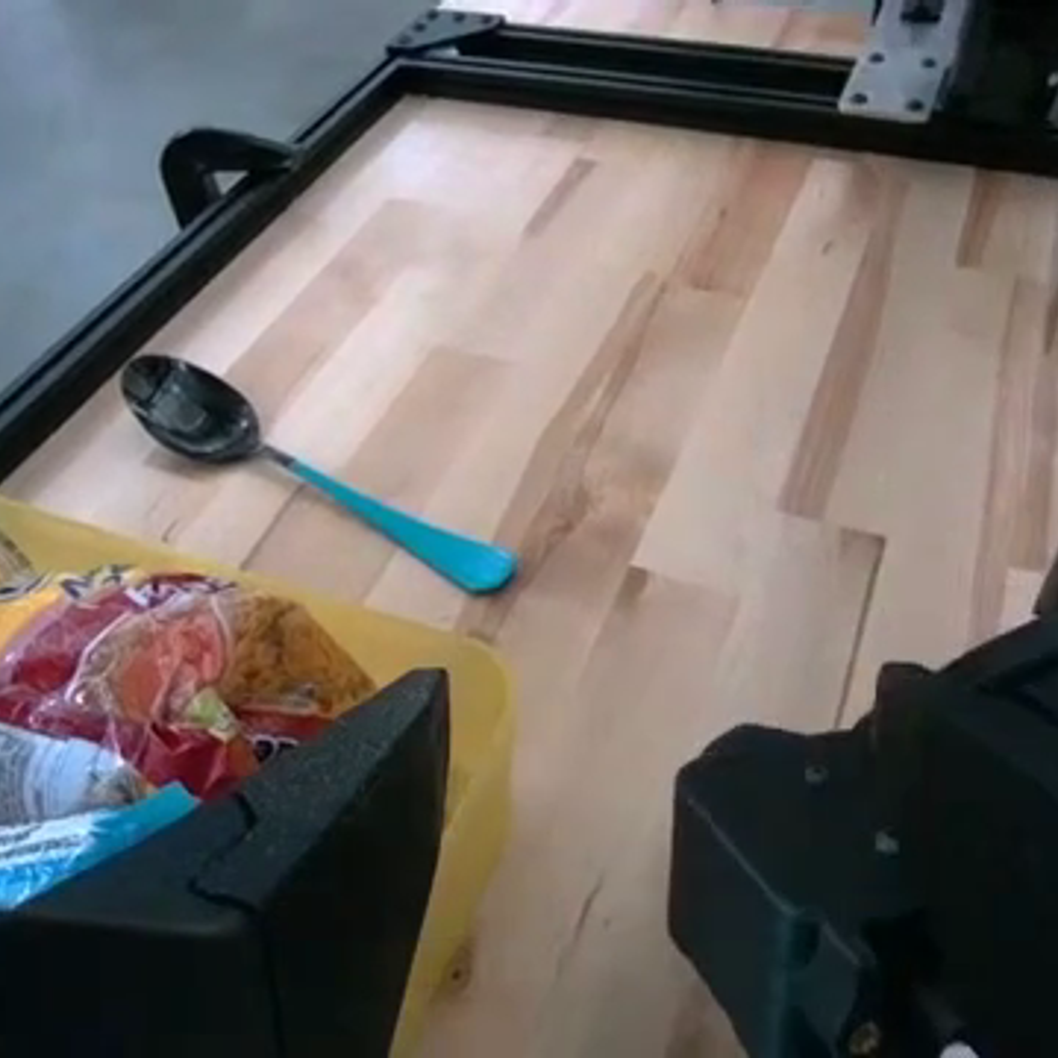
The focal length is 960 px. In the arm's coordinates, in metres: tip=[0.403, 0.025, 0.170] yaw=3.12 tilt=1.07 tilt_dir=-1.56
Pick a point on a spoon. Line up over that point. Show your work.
Spoon: at (195, 412)
Going straight down, the gripper lands: below the picture
Error right in the picture ~ -0.183 m
Error up in the picture ~ 0.248 m
Picture right, in the arm's axes = (cos(yaw), sin(yaw)) = (cos(3.12), sin(3.12)) = (-1.000, 0.022)
Picture up, in the arm's axes = (-sin(yaw), cos(yaw)) = (-0.022, -1.000)
Move = error right * picture right + error up * picture up = -0.183 * (-1.000, 0.022) + 0.248 * (-0.022, -1.000) = (0.178, -0.252) m
New position = tip + move = (0.403, 0.025) + (0.178, -0.252) = (0.581, -0.227) m
Distance to move = sqrt(0.178**2 + (-0.252)**2) = 0.309 m
Lined up before the move (within 0.02 m)? 0.309 >= 0.02, so no
